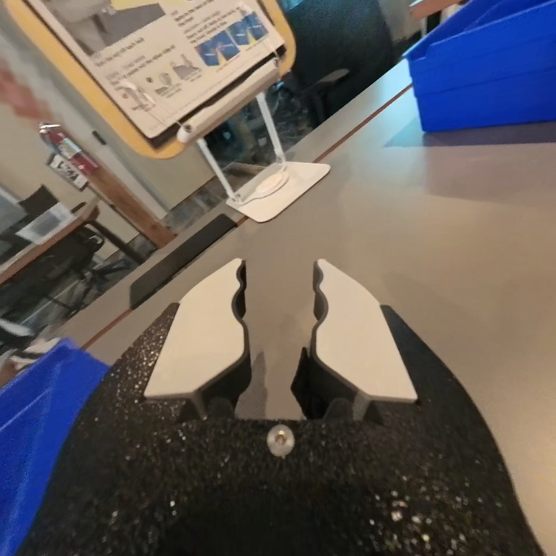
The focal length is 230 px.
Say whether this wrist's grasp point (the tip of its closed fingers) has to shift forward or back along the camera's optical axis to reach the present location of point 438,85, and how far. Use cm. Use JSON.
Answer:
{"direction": "forward", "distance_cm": 15.0}

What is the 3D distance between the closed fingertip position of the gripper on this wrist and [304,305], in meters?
0.110

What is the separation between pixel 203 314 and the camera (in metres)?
0.087

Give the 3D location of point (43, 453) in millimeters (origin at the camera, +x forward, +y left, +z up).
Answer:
(134, 135, -100)

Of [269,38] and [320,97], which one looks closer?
[269,38]

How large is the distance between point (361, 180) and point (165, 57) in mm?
329

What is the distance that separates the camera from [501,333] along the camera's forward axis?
15.2cm

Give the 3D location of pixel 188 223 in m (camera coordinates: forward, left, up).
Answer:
(2.734, 1.051, 0.636)

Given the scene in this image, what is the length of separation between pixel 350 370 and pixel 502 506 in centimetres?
3.6

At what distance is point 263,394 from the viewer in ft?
0.659

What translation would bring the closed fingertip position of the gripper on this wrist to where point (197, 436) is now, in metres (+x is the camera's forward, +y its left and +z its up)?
(-0.094, 0.018, -0.043)

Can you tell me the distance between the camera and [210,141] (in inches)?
138.76

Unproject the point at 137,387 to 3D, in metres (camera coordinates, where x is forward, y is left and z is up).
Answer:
(0.063, 0.038, -0.030)

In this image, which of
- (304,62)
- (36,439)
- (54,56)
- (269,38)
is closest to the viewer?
(36,439)

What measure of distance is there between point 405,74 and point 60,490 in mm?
822

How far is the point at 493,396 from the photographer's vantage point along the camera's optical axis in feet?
0.443

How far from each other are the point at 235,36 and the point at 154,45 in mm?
124

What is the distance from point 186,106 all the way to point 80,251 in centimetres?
147.0

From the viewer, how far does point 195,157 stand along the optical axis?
3407 millimetres

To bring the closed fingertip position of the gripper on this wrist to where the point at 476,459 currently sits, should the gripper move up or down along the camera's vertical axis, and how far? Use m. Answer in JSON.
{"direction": "down", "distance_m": 0.048}

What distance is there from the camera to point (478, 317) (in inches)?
6.45

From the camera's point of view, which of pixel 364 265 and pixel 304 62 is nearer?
pixel 364 265

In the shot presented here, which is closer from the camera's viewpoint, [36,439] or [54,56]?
[36,439]

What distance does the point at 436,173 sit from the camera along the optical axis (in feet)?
0.925

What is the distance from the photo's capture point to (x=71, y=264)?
80.29 inches

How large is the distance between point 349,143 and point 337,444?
518 mm

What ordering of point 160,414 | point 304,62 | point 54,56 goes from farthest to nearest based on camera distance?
point 304,62, point 54,56, point 160,414
